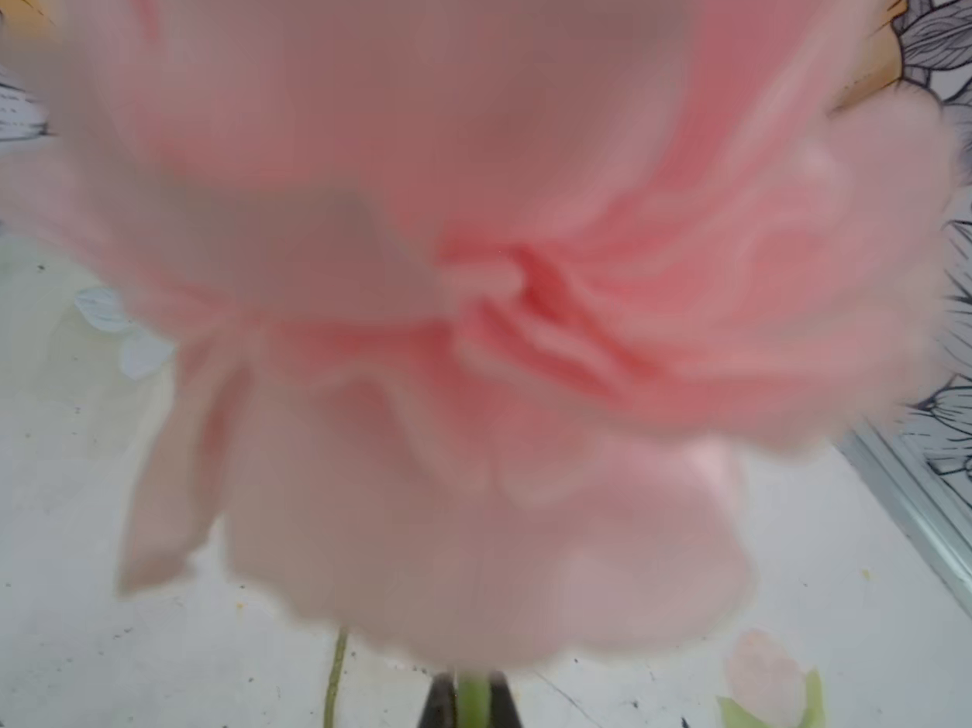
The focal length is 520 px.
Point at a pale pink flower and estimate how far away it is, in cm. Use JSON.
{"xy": [765, 678], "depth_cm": 28.1}
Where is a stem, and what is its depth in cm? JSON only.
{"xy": [331, 703], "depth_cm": 27.4}
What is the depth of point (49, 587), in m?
0.295
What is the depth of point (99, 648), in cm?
28.4
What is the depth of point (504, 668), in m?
0.102
